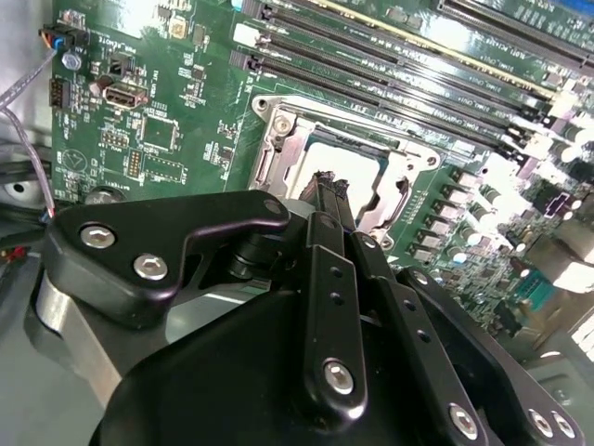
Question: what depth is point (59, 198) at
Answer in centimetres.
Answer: 20.1 centimetres.

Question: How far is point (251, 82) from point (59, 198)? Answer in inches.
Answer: 4.9 inches.

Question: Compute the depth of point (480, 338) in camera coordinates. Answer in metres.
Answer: 0.099 metres.

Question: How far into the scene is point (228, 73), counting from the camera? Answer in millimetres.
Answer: 171 millimetres.

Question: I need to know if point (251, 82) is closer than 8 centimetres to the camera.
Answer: No.

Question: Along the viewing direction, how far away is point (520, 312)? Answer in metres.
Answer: 0.241 metres.

